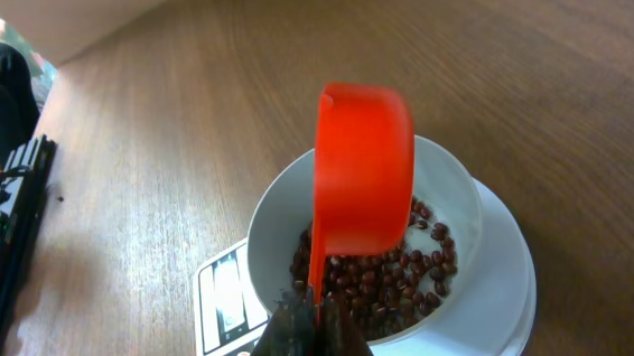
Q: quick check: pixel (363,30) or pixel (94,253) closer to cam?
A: pixel (94,253)
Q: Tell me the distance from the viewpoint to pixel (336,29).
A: 47.0 cm
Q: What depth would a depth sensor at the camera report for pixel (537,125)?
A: 27.7 cm
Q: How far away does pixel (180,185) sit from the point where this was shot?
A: 39.2 cm
